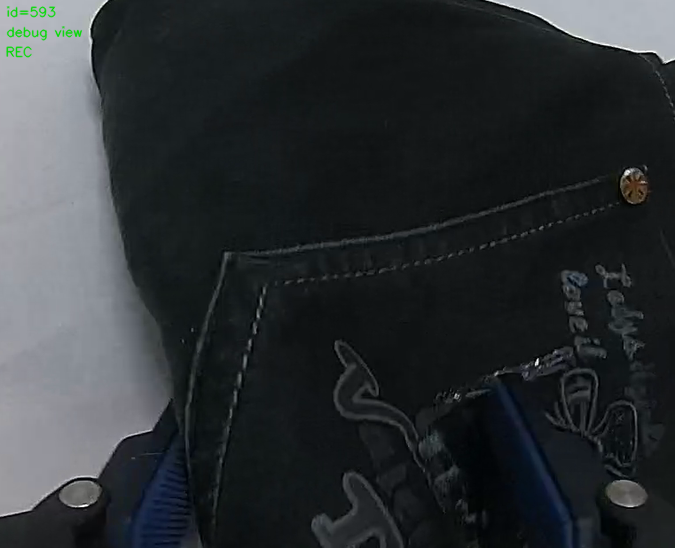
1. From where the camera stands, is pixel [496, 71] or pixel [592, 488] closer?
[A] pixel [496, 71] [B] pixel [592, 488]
[B] pixel [592, 488]
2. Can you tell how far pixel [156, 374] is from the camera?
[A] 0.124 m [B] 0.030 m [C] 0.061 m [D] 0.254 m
[A] 0.124 m
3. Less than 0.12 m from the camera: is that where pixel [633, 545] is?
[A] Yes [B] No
[A] Yes
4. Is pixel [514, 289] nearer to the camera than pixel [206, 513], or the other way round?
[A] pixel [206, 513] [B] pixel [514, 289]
[A] pixel [206, 513]
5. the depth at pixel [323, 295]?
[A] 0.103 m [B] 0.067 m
[A] 0.103 m
